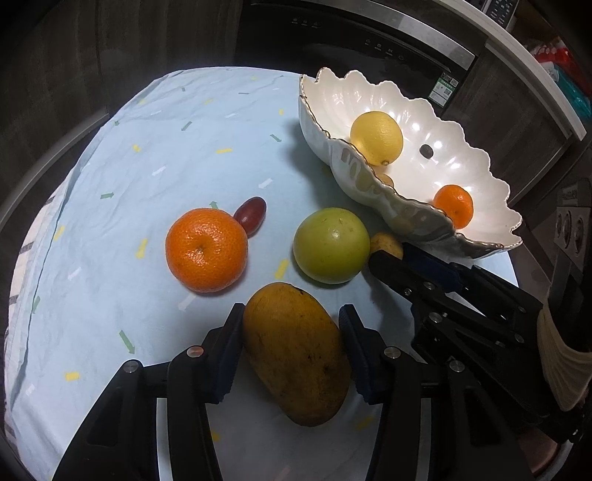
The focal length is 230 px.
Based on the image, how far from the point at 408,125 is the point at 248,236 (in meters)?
0.286

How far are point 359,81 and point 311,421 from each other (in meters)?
0.349

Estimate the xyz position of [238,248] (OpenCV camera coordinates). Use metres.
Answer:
(-0.028, -0.002, 0.115)

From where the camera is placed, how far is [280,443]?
0.092m

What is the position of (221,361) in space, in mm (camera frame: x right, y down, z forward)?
(-26, 40, 73)

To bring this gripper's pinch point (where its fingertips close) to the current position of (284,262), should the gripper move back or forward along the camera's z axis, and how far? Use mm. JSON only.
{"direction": "forward", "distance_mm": 19}

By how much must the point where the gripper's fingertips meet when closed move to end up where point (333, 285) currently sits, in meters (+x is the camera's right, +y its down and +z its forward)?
(0.028, -0.012, 0.018)

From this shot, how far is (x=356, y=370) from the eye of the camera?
0.078 metres

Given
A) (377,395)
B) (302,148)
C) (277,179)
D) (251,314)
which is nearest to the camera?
(377,395)

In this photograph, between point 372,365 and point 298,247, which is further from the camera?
point 298,247

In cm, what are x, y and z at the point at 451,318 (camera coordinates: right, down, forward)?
(7.3, 3.0, 8.2)

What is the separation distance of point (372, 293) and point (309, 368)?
3.31 inches

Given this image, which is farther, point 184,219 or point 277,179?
point 277,179

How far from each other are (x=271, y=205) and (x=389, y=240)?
0.296 feet

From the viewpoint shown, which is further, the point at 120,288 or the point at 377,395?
the point at 120,288

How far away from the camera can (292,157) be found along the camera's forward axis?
0.664 feet

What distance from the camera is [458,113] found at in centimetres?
34.4

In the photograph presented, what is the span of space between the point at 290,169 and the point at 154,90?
0.260 metres

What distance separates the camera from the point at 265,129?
0.710ft

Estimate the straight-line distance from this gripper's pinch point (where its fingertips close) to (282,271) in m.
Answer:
0.028

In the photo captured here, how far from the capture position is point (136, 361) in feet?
0.210

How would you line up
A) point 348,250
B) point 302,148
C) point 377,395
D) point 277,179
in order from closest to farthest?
point 377,395 < point 348,250 < point 277,179 < point 302,148

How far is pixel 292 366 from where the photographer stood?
0.285 ft

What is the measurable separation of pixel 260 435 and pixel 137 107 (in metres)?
0.353

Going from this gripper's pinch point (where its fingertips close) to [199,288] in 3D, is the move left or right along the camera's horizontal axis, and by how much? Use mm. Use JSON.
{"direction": "left", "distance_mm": 49}

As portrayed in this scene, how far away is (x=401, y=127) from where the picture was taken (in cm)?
26.3

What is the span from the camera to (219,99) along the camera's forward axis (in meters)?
0.232
